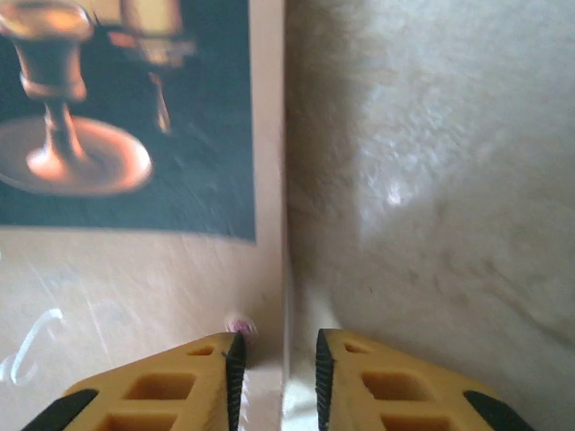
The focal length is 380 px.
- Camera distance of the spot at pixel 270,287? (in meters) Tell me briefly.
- Maybe 0.082 m.
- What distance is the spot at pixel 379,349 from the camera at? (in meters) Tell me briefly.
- Approximately 0.080 m.
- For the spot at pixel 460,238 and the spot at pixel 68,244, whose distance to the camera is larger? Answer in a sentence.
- The spot at pixel 68,244, it's more distant.
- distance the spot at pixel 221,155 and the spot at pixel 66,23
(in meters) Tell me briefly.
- 0.040 m
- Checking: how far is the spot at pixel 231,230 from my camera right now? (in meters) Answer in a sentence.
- I'd say 0.079 m.
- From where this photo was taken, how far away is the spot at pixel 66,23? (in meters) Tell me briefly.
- Looks like 0.072 m.
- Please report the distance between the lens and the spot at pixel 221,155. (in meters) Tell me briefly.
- Estimated at 0.074 m.
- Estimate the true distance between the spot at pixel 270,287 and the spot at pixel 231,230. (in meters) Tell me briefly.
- 0.015 m
